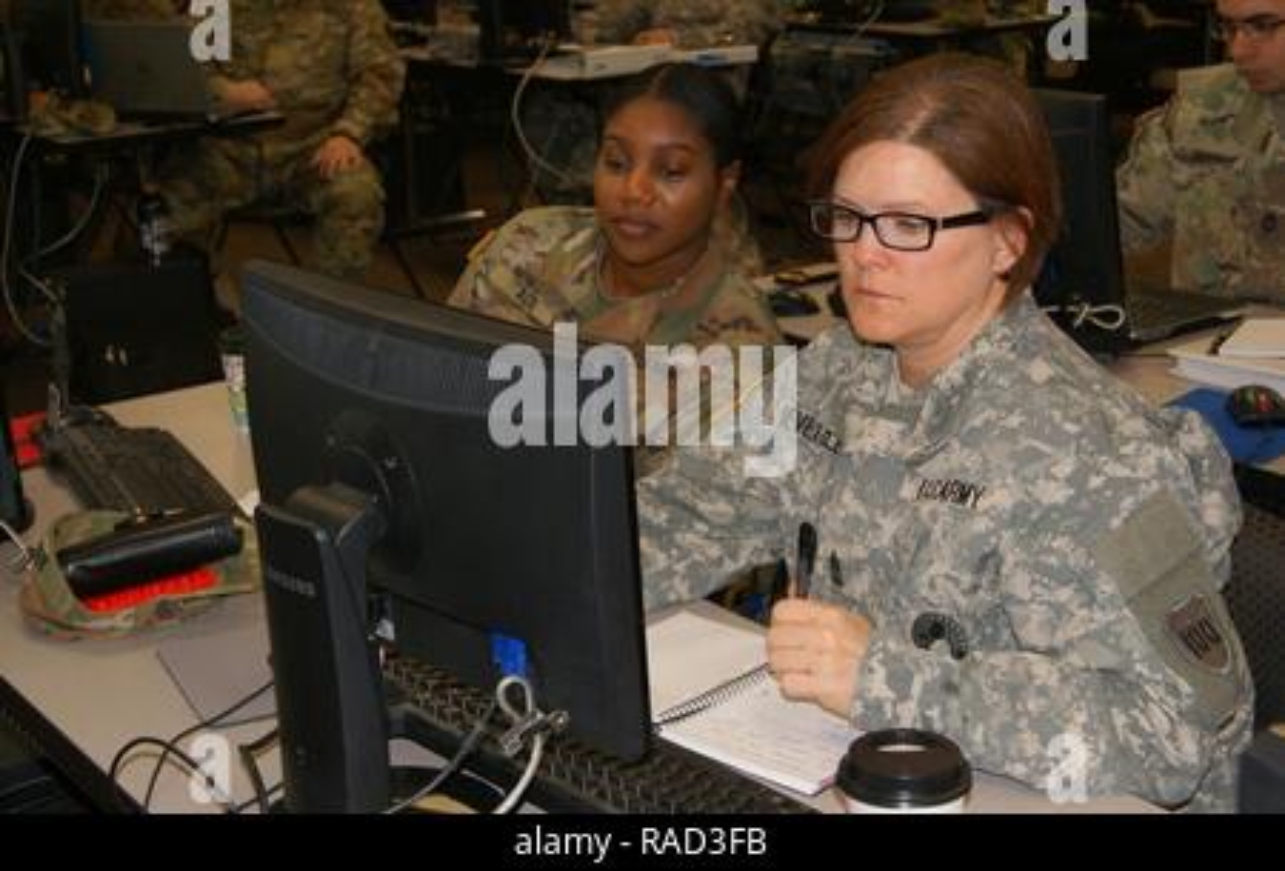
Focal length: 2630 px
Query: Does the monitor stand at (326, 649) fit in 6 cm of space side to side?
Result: no
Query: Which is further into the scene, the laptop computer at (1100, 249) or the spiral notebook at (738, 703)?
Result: the laptop computer
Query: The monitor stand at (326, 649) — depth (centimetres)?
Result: 191.5 cm
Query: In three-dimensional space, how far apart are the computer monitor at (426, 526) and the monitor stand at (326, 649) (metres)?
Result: 0.115 m
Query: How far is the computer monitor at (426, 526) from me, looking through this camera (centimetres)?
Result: 192.9 cm
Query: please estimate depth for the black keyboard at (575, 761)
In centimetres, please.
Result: 208.5 cm
